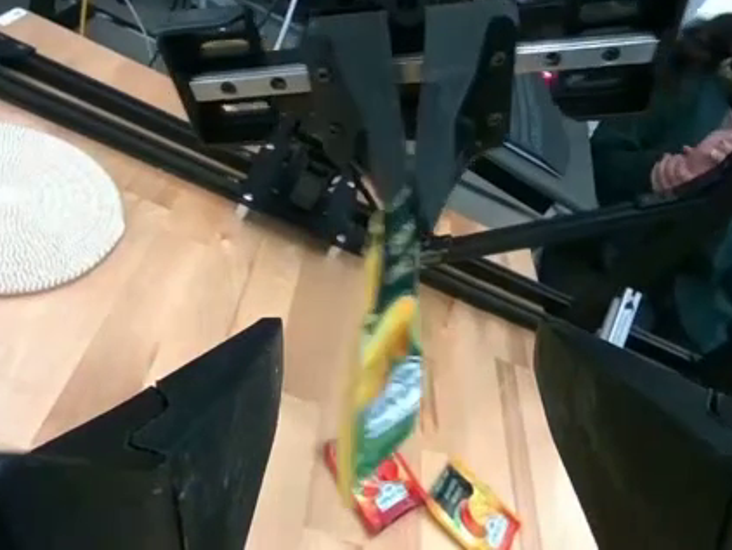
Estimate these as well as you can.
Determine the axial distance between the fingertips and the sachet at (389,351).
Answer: roughly 20 millimetres
